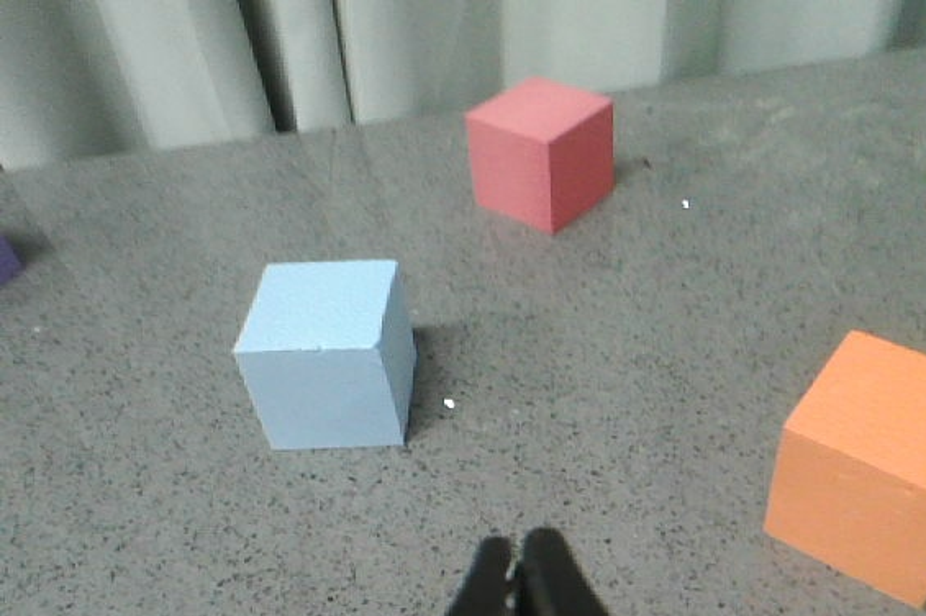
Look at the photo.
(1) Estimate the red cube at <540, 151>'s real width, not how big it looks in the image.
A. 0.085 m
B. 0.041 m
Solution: A.
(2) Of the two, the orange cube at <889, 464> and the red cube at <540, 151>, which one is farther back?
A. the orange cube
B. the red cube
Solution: B.
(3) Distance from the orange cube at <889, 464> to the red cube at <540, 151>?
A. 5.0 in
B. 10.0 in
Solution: B.
